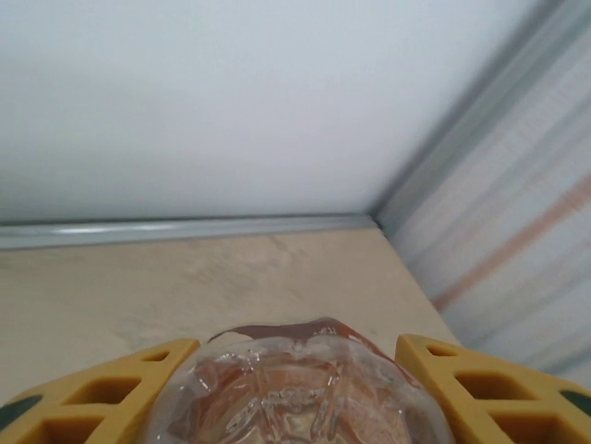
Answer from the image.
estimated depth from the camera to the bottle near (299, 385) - 7.8 cm
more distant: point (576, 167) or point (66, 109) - point (576, 167)
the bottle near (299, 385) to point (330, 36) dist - 58.9 cm
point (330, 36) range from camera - 56.5 cm
